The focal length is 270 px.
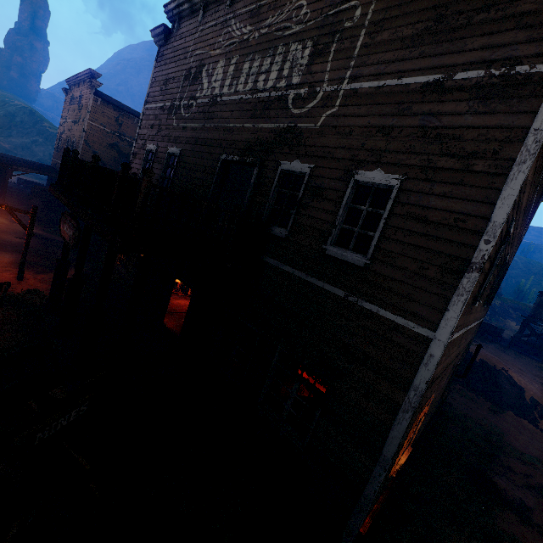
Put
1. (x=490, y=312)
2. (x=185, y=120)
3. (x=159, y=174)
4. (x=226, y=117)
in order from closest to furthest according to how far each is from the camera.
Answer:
(x=226, y=117)
(x=185, y=120)
(x=159, y=174)
(x=490, y=312)

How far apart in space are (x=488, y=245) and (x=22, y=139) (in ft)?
249

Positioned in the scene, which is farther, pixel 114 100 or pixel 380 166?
pixel 114 100

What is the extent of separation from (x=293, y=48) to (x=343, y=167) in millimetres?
3775

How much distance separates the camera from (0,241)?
15.5m

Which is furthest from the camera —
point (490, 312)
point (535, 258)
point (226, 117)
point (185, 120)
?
point (535, 258)

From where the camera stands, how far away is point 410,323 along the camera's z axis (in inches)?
175

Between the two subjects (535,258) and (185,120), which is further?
(535,258)

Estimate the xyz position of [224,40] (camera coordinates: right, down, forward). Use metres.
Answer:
(-1.52, -7.47, 8.77)

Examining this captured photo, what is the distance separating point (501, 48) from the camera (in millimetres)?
4059

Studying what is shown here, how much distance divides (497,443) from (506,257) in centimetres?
960

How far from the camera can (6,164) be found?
65.7 feet

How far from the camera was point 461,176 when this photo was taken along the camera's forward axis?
4.20 metres

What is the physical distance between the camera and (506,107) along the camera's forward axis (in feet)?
12.9

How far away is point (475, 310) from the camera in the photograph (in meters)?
6.64

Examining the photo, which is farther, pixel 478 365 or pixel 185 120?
pixel 478 365

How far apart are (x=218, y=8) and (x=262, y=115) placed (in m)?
5.37

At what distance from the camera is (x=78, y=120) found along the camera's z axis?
23531mm

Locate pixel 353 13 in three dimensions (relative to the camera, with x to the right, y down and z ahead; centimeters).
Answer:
(174, -548, 576)

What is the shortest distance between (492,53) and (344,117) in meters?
2.40

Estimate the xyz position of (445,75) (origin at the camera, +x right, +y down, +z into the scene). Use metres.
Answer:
(2.87, -3.24, 4.48)

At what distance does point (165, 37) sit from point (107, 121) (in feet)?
50.3

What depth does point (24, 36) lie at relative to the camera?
236 feet
